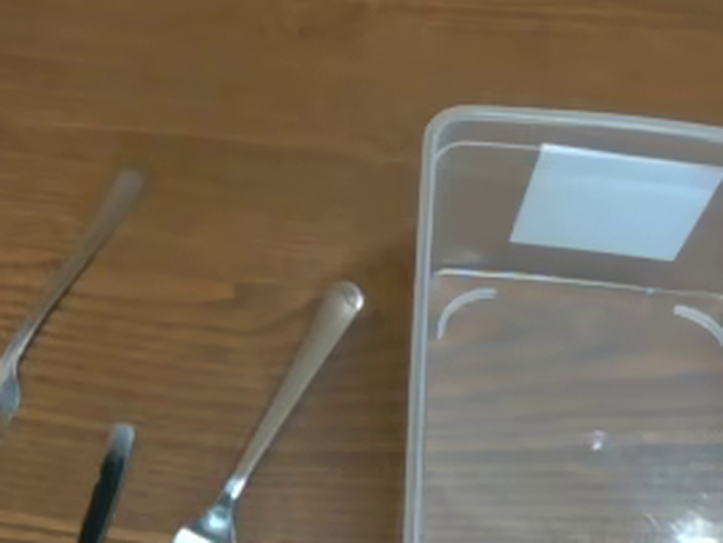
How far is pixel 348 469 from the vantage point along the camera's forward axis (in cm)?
36.7

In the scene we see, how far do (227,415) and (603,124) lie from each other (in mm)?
199

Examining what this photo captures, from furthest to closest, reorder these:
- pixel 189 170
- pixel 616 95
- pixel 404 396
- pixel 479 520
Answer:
pixel 616 95 > pixel 189 170 > pixel 404 396 > pixel 479 520

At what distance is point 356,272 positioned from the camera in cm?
42.5

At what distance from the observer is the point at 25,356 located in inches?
15.35

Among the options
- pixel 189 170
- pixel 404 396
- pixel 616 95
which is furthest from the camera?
pixel 616 95

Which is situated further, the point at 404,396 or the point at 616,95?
the point at 616,95

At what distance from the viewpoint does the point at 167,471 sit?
14.28 inches

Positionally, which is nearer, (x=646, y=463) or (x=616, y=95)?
(x=646, y=463)

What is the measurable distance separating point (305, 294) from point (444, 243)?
2.76 inches

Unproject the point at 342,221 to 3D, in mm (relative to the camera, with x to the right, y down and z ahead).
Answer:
(-8, -24, 443)

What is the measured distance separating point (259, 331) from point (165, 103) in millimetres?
151

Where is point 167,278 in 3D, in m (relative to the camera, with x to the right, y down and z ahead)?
(-0.089, 0.004, 0.418)

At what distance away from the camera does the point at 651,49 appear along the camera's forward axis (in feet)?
1.75

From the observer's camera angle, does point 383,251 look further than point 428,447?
Yes

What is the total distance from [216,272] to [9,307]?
92mm

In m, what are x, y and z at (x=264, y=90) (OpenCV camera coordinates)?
(-0.051, -0.097, 0.491)

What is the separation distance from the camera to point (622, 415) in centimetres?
38.9

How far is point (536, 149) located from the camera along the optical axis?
0.36 metres

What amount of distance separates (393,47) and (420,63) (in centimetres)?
1.9

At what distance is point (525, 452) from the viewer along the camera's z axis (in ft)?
1.23

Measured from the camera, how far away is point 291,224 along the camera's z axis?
1.443 feet

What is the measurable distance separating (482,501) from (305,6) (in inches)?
12.41
